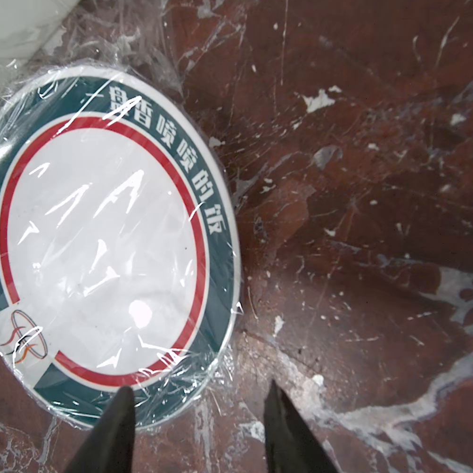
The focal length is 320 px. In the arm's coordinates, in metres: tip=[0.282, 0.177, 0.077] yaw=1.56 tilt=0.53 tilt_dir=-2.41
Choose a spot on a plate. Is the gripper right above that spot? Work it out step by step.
Plate: pixel (102, 241)
Going straight down, the gripper lands at: (251, 315)
Offset right in the image ≈ -0.086 m
Offset up in the image ≈ 0.031 m
Image right, in the arm's axes = (cos(yaw), sin(yaw)) = (cos(1.56), sin(1.56)) = (0.011, 1.000)
Image up, in the arm's axes = (-sin(yaw), cos(yaw)) = (-1.000, 0.011)
Move = offset right * image right + offset up * image up = -0.086 * (0.011, 1.000) + 0.031 * (-1.000, 0.011) = (-0.032, -0.086) m
Target = tip + move = (0.282, 0.177) + (-0.032, -0.086) = (0.250, 0.091) m
Length of the move = sqrt((-0.032)^2 + (-0.086)^2) = 0.092 m
Lined up (within 0.02 m)? 0.092 >= 0.02, so no
